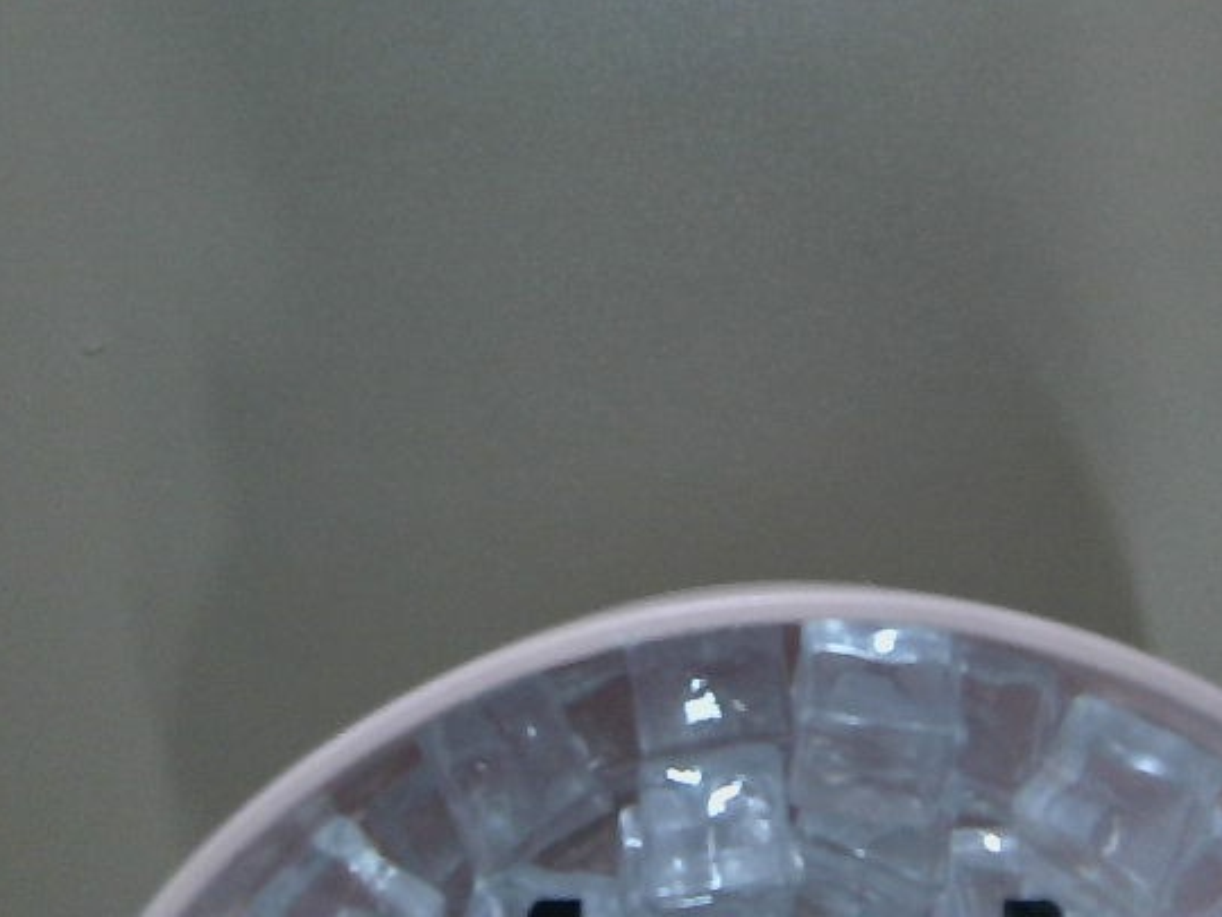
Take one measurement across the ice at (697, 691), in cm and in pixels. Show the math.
True span ~ 2.2 cm
Opposite edges: (634, 699), (787, 680)
Apparent span = sqrt((787 - 634)**2 + (699 - 680)**2) = 154 px
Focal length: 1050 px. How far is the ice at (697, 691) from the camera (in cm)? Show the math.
Distance from the camera = focal length * true span / apparent span = 1050 * 2.2 / 154 = 15.0 cm
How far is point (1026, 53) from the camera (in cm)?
21.6
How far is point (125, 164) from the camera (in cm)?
21.6
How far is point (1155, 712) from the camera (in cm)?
14.8
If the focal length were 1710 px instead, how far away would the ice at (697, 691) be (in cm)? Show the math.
Distance from the camera = focal length * true span / apparent span = 1710 * 2.2 / 154 = 24.4 cm
